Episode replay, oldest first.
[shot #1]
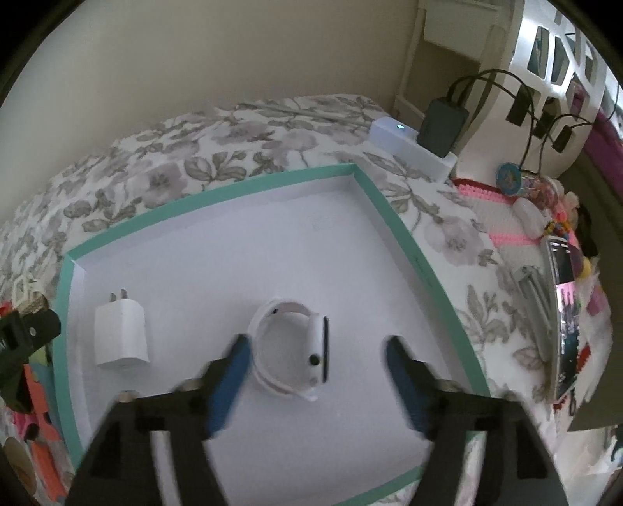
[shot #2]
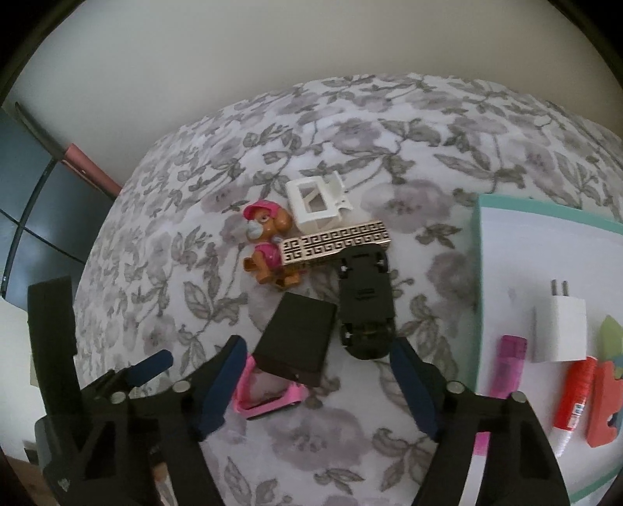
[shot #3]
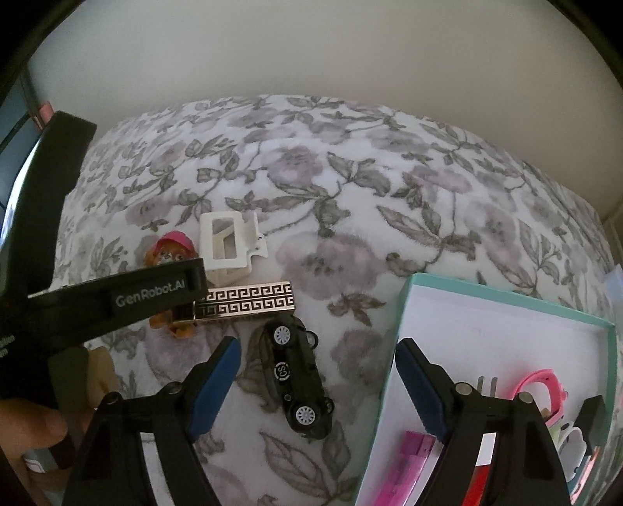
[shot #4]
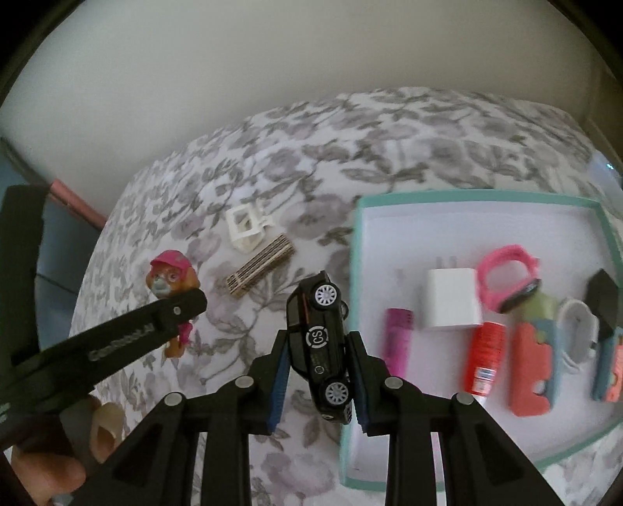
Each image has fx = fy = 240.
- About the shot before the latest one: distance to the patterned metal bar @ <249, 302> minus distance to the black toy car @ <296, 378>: 30 millimetres
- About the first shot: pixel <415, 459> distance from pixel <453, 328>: 94 millimetres
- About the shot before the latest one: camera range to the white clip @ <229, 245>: 162 millimetres
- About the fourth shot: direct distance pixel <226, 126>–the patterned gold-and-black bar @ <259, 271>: 436 millimetres
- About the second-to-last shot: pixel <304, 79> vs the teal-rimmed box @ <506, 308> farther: pixel <304, 79>
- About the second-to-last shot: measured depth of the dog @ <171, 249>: 155 millimetres
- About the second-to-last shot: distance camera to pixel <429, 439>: 106 millimetres
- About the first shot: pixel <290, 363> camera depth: 142 millimetres
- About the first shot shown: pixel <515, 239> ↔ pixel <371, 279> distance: 249 millimetres
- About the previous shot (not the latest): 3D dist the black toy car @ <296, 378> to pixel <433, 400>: 70 millimetres
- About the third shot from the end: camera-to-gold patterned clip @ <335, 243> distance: 169 millimetres
